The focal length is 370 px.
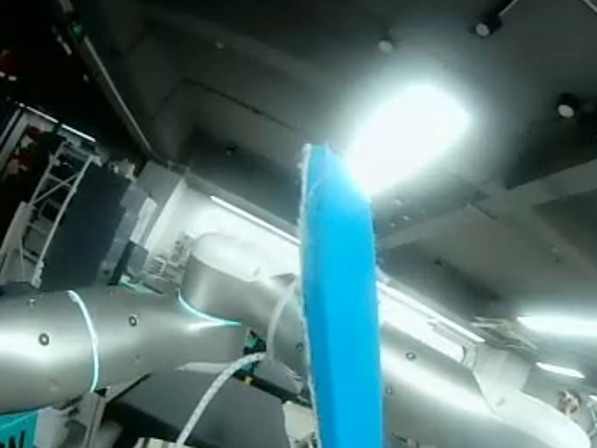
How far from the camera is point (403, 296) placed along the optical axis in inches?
201.13

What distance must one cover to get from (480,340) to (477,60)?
4560mm

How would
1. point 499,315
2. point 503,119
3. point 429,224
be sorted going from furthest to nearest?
point 499,315, point 429,224, point 503,119

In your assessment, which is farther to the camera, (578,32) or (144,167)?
(144,167)

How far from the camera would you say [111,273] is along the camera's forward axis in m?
1.83

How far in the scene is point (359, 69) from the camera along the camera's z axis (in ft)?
8.57

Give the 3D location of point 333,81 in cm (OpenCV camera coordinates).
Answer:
(24.7, -117.3, 287.2)

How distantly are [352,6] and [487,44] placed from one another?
87.4 centimetres

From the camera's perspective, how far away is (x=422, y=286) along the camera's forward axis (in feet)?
16.03

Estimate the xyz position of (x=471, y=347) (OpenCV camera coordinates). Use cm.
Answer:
(266.8, 186.6, 505.4)

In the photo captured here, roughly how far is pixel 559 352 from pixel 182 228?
19.690 ft

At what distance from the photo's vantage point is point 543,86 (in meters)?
1.80

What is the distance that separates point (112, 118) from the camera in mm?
4599

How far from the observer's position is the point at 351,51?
8.202 feet

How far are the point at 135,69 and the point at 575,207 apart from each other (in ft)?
14.94

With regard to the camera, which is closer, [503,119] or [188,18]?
[503,119]

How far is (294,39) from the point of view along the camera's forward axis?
8.676 feet

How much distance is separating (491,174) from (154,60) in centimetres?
359.7

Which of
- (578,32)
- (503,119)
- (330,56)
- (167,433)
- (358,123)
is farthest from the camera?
(358,123)

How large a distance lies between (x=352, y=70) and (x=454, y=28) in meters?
0.94

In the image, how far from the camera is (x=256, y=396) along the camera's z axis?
2190mm

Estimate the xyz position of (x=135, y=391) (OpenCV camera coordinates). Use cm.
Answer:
(-67.9, 62.6, 127.6)

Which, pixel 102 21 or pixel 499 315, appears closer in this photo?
pixel 102 21
